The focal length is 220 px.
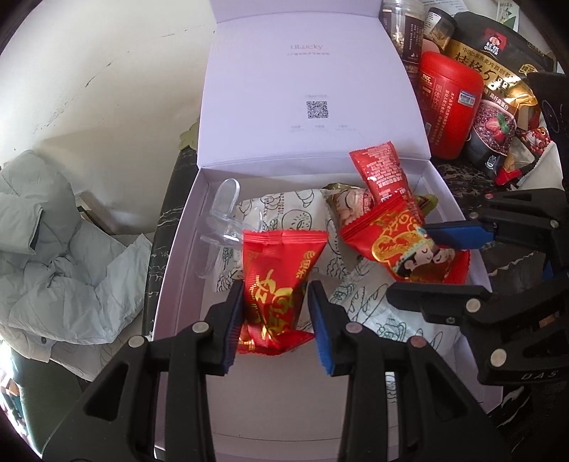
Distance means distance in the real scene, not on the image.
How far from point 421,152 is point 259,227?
0.168 metres

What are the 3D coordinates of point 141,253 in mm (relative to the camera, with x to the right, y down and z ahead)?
(-350, 65, 481)

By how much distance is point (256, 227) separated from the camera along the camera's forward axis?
0.499 feet

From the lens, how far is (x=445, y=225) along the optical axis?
0.106 meters

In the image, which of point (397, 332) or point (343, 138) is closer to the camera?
point (397, 332)

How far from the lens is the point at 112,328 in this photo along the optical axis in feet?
1.198

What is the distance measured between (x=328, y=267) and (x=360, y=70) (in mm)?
198

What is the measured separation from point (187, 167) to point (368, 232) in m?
0.264

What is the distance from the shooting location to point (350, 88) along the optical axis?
0.564ft

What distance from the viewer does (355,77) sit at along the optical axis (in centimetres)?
17.1

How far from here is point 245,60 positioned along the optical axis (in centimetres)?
18.2

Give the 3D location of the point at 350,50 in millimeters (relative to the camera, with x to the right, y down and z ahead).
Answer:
(80, -195, 172)

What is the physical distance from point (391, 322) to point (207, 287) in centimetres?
14.4

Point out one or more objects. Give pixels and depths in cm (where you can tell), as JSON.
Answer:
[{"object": "open white gift box", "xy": [185, 227], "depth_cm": 15.6}, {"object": "grey puffy jacket", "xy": [53, 248]}, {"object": "red canister", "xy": [448, 106]}]

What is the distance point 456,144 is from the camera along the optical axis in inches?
8.72

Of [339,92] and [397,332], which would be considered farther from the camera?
[339,92]

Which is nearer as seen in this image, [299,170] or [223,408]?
[223,408]

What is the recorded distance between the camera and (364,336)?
6.9 cm
